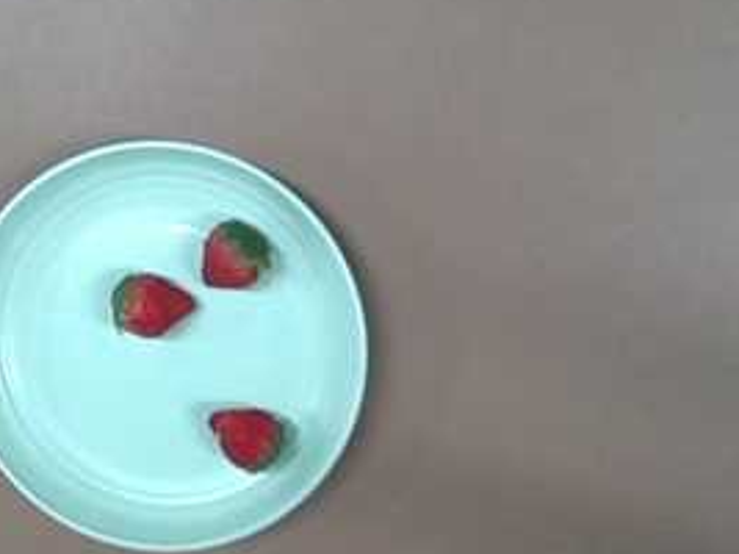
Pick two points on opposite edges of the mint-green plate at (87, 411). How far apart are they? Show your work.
True size ~ 19.9 cm
Edges: (161, 142), (161, 549)
Size in the image = 549 - 142 = 407 px
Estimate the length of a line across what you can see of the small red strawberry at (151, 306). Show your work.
True size ~ 4.0 cm
Edges: (112, 306), (195, 306)
Size in the image = 195 - 112 = 83 px
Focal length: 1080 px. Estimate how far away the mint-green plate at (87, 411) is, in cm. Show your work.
Distance = focal length * true size / size in the image = 1080 * 19.9 / 407 = 52.8 cm
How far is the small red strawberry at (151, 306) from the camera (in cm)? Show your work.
Distance = focal length * true size / size in the image = 1080 * 4.0 / 83 = 52.0 cm
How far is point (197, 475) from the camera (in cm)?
54.0
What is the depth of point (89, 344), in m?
0.54
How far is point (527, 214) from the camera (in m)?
0.51
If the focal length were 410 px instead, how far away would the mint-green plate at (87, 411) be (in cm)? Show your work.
Distance = focal length * true size / size in the image = 410 * 19.9 / 407 = 20.0 cm
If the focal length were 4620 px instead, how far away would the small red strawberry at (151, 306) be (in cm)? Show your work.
Distance = focal length * true size / size in the image = 4620 * 4.0 / 83 = 222.7 cm
